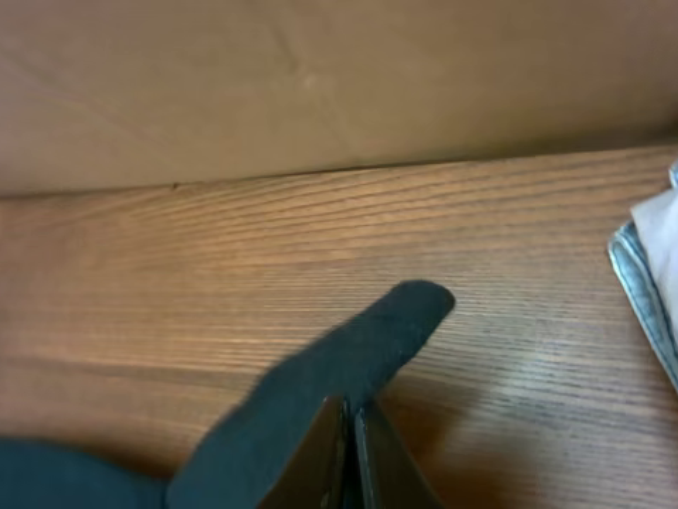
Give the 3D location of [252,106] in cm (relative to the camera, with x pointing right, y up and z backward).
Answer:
(-5.4, 9.2, -28.7)

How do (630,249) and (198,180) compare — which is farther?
(198,180)

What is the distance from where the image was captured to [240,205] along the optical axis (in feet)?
1.272

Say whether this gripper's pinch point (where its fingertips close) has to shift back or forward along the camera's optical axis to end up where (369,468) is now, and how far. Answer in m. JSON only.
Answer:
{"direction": "back", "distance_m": 0.032}

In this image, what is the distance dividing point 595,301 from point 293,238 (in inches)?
8.33

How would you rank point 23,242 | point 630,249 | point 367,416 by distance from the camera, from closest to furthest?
point 367,416 < point 630,249 < point 23,242

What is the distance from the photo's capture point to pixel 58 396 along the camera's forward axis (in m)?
0.387

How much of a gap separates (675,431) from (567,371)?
0.057 m

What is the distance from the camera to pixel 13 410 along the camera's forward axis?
0.399 metres

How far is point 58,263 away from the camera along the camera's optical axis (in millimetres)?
445

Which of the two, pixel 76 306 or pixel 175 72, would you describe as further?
pixel 76 306

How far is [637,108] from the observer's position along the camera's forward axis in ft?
0.860

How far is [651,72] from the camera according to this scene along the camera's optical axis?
0.231 m

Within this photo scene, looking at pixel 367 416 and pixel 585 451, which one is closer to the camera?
pixel 367 416

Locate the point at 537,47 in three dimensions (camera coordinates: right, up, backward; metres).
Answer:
(0.097, 0.101, -0.220)

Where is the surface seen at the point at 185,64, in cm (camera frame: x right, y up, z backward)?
(-8.3, 10.3, -24.9)

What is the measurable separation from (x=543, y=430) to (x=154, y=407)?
0.889 ft

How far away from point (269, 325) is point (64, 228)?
26.6 centimetres

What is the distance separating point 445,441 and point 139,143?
0.974 feet

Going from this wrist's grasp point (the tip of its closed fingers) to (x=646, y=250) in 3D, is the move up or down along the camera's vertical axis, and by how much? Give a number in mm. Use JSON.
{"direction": "up", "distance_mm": 36}

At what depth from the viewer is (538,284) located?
278 mm

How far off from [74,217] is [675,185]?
19.41 inches

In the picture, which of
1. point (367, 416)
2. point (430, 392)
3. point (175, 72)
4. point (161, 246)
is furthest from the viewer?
point (161, 246)

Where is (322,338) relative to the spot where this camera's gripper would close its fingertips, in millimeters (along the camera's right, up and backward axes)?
(-13, -23, -221)

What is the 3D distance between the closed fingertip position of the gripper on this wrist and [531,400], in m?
0.201

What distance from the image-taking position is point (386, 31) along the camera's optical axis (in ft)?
0.710

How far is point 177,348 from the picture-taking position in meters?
0.360
